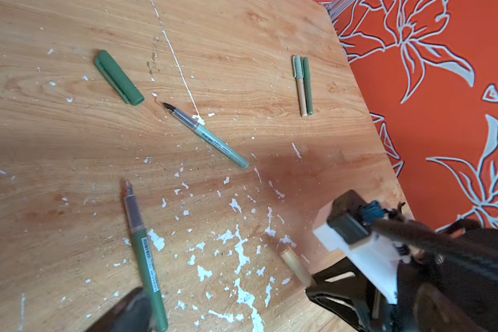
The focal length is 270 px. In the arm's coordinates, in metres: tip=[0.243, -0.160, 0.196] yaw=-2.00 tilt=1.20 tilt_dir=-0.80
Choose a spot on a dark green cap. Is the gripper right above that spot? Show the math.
Dark green cap: at (118, 82)
Spot straight below the gripper: (122, 321)
Gap right in the image ~ -0.065 m
Gap up in the image ~ 0.192 m
Image right, in the arm's axes = (cos(yaw), sin(yaw)) = (cos(-2.00), sin(-2.00)) = (-0.416, -0.909)
Image up, in the arm's axes = (-sin(yaw), cos(yaw)) = (0.909, -0.416)
Move = gap right * image right + gap up * image up = -0.065 * (-0.416, -0.909) + 0.192 * (0.909, -0.416) = (0.202, -0.021) m
Target = tip + move = (0.243, -0.160) + (0.202, -0.021) = (0.445, -0.181) m
Length of the move = sqrt(0.202**2 + (-0.021)**2) = 0.203 m
Lined up (within 0.02 m)? 0.203 >= 0.02, so no
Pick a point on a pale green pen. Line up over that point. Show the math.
Pale green pen: at (205, 135)
Spot straight below the gripper: (122, 321)
Gap right in the image ~ 0.036 m
Gap up in the image ~ 0.178 m
Image right, in the arm's axes = (cos(yaw), sin(yaw)) = (cos(-2.00), sin(-2.00)) = (-0.416, -0.909)
Image up, in the arm's axes = (-sin(yaw), cos(yaw)) = (0.909, -0.416)
Move = gap right * image right + gap up * image up = 0.036 * (-0.416, -0.909) + 0.178 * (0.909, -0.416) = (0.147, -0.107) m
Target = tip + move = (0.243, -0.160) + (0.147, -0.107) = (0.390, -0.267) m
Length of the move = sqrt(0.147**2 + (-0.107)**2) = 0.182 m
Already lined up (within 0.02 m)? 0.182 >= 0.02, so no
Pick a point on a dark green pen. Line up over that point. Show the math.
Dark green pen: at (143, 253)
Spot straight below the gripper: (122, 321)
Gap right in the image ~ 0.000 m
Gap up in the image ~ 0.046 m
Image right, in the arm's axes = (cos(yaw), sin(yaw)) = (cos(-2.00), sin(-2.00)) = (-0.416, -0.909)
Image up, in the arm's axes = (-sin(yaw), cos(yaw)) = (0.909, -0.416)
Move = gap right * image right + gap up * image up = 0.000 * (-0.416, -0.909) + 0.046 * (0.909, -0.416) = (0.042, -0.019) m
Target = tip + move = (0.243, -0.160) + (0.042, -0.019) = (0.285, -0.179) m
Length of the move = sqrt(0.042**2 + (-0.019)**2) = 0.046 m
Already lined up (within 0.02 m)? 0.046 >= 0.02, so no
